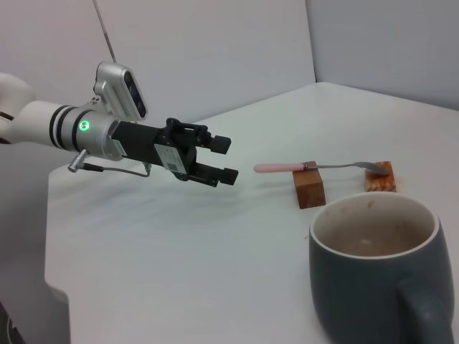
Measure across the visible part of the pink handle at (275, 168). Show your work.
Physical size ≈ 5.8 cm
Opposite edges: (254, 168), (303, 168)
Size in pixels = 303 - 254 = 49 px
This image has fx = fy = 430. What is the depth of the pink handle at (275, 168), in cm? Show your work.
Distance = focal length · physical size / size in pixels = 430 · 5.8 / 49 = 50.9 cm
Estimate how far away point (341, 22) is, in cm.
82.4
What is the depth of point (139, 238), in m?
0.51
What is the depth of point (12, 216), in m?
0.82
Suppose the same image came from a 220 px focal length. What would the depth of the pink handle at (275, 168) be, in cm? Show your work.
Distance = focal length · physical size / size in pixels = 220 · 5.8 / 49 = 26.0 cm
